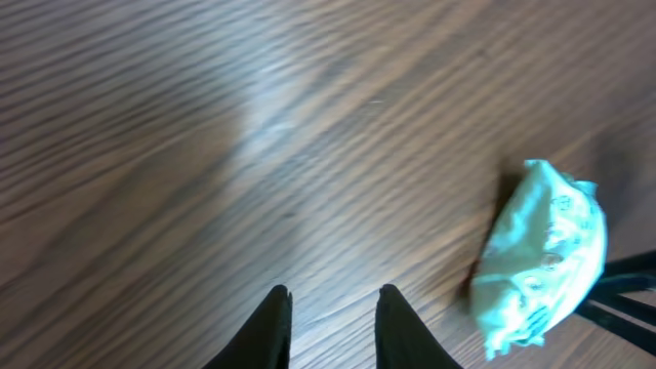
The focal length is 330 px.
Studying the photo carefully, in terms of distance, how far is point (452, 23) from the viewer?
0.182 metres

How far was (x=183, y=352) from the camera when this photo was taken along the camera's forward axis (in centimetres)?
16.7

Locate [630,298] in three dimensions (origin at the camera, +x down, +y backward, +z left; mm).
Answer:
(82, -238, -217)

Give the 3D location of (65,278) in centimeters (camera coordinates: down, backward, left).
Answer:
(4.1, -14.4, 11.6)

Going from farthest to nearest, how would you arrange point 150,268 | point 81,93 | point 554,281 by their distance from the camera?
1. point 554,281
2. point 150,268
3. point 81,93

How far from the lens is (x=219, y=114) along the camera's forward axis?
15.2 cm

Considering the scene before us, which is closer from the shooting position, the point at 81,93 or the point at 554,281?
the point at 81,93

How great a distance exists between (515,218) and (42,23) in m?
0.249

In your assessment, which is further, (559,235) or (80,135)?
(559,235)

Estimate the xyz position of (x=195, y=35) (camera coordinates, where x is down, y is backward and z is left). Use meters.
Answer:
(-0.065, -0.143, 0.058)

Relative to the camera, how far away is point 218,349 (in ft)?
0.569

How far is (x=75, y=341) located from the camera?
150 millimetres

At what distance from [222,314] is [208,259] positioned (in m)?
0.031

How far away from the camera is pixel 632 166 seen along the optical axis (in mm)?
256

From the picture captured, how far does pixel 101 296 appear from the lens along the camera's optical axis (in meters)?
0.150

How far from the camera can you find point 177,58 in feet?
0.466

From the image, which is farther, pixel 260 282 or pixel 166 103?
pixel 260 282

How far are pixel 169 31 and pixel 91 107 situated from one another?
4.5cm

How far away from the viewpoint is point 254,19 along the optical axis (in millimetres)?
149

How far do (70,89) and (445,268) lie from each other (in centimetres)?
21.6

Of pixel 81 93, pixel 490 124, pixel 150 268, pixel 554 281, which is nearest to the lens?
pixel 81 93

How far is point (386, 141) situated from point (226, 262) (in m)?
0.105

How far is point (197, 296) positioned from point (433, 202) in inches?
5.52
